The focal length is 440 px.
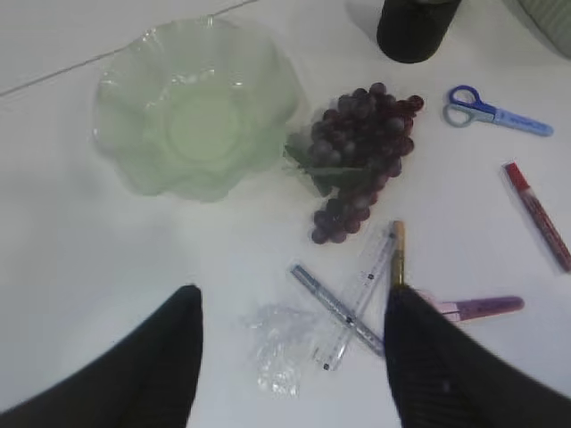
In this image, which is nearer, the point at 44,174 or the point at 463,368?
the point at 463,368

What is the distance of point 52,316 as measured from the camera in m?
0.48

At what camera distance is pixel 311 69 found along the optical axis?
546mm

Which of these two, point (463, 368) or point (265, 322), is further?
point (265, 322)

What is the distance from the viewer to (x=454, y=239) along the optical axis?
18.97 inches

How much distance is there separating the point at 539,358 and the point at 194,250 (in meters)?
0.38

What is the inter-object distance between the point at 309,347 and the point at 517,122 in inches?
13.65

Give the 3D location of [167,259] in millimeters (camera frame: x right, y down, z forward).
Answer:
(-132, 66, 488)

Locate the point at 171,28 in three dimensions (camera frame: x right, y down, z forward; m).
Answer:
(-0.130, -0.193, 0.501)

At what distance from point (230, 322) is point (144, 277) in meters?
0.11

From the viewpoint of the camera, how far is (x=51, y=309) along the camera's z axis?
479 millimetres

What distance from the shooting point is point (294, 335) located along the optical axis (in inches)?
18.09

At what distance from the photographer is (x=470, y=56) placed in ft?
1.78

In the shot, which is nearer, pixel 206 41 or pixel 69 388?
pixel 69 388

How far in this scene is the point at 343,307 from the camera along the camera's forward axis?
458 mm

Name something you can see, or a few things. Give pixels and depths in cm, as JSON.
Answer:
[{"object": "grey glue stick", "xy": [335, 308], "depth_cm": 45.8}, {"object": "plastic sheet", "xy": [285, 347], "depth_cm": 45.7}, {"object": "ruler", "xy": [357, 300], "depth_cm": 46.5}]

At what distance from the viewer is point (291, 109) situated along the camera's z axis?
0.48 metres

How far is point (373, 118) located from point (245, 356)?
28.2 centimetres
